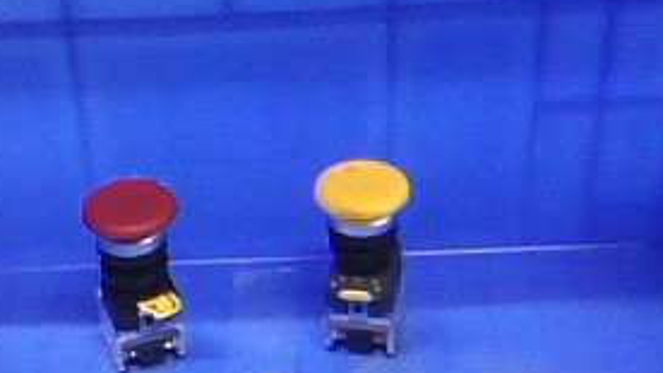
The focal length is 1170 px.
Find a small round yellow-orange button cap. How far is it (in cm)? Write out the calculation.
Position in the image: (361, 191)
Edges: (315, 191), (409, 191)
Apparent span = 409 - 315 = 94 px
Physical span ≈ 3.7 cm
Depth = focal length * physical span / apparent span = 1170 * 3.7 / 94 = 46.1 cm
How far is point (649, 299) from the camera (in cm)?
51.4
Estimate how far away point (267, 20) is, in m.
0.495
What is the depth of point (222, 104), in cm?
51.5
